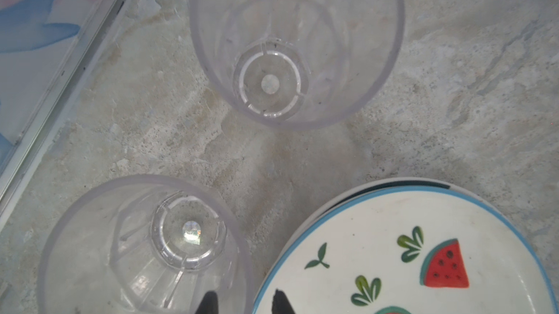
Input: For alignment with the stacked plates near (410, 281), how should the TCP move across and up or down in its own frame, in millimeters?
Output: 107 mm right / 43 mm down.
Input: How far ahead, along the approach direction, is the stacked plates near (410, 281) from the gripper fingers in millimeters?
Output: Roughly 45 mm.
